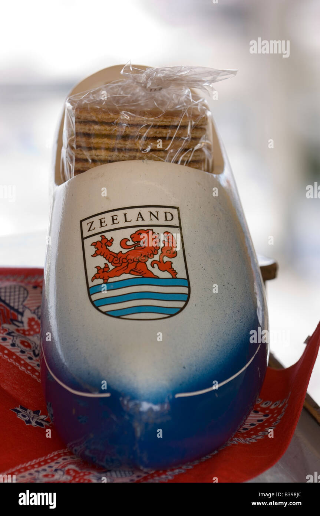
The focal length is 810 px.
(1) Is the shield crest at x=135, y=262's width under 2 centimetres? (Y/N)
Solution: N
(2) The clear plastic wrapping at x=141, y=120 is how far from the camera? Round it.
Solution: That's 51 centimetres.
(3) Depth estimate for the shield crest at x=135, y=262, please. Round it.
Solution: Around 45 centimetres.
